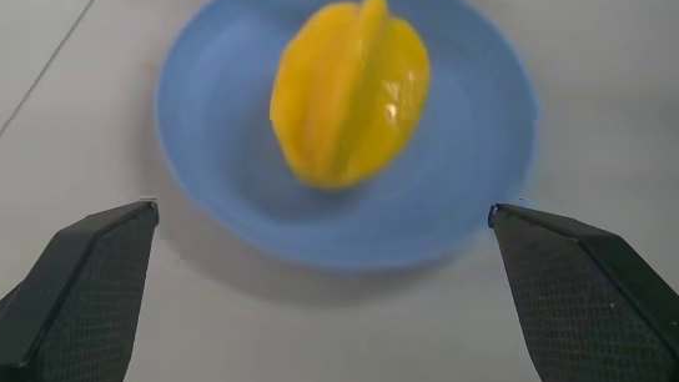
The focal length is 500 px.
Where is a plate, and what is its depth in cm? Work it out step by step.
Location: (467, 160)
Edges: (161, 77), (533, 155)
Apparent size = sqrt((533 - 161)^2 + (155 - 77)^2) = 380 px
True size: about 18.6 cm
Depth = focal length * true size / apparent size = 500 * 18.6 / 380 = 24.5 cm
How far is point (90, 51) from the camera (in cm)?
28.8
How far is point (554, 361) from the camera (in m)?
0.08
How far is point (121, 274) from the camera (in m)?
0.08
